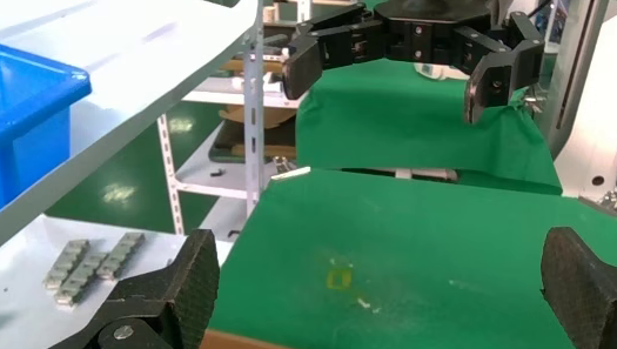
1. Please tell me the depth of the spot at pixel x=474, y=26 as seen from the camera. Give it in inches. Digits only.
12.6
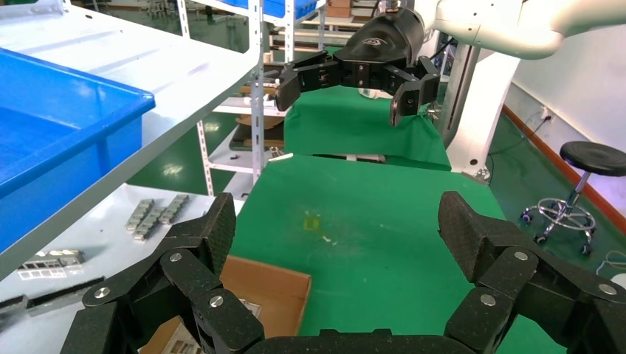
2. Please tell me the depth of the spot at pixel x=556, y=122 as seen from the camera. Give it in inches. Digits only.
107.1
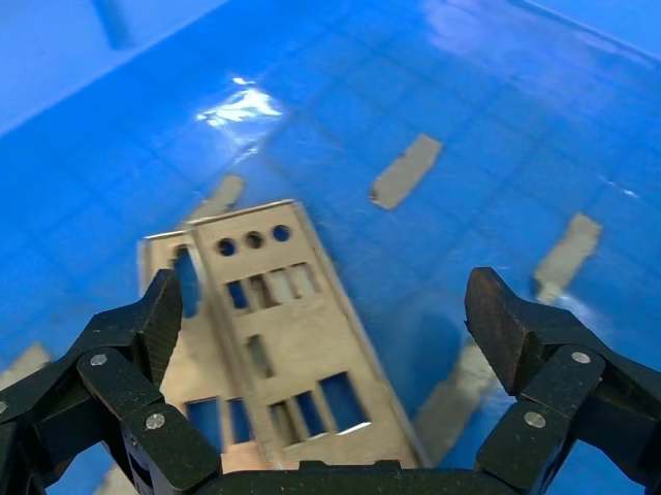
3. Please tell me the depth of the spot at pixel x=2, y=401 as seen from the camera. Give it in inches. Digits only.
3.4
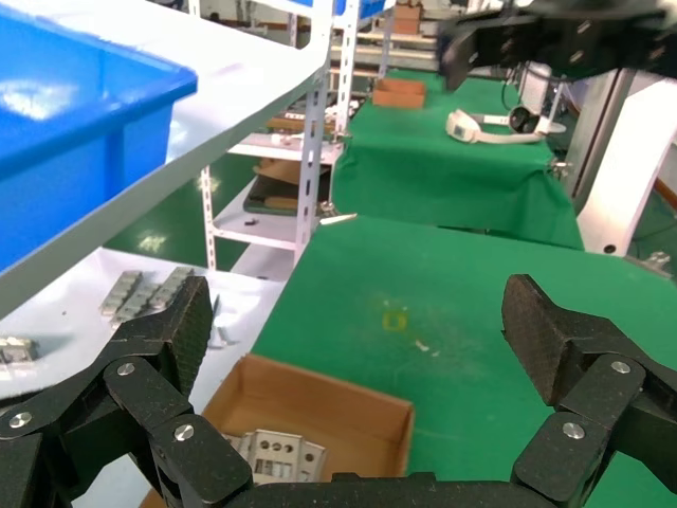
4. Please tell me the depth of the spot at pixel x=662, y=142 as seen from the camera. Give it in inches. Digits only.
63.1
